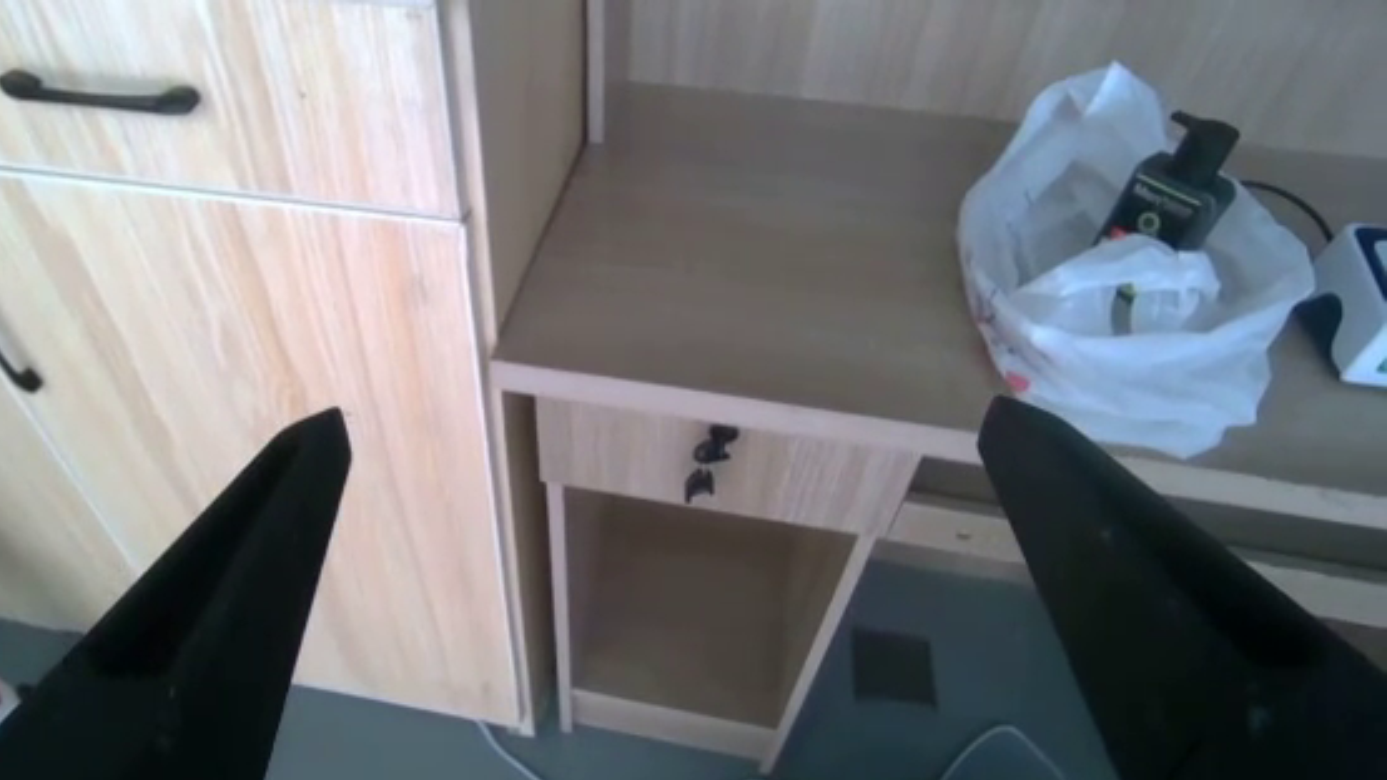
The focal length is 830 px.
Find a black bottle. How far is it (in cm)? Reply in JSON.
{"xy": [1177, 196], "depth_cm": 54.8}
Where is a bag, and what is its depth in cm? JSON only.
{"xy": [1154, 379], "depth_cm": 48.0}
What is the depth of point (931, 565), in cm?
115.7
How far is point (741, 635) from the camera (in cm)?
99.3
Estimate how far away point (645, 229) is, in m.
0.650
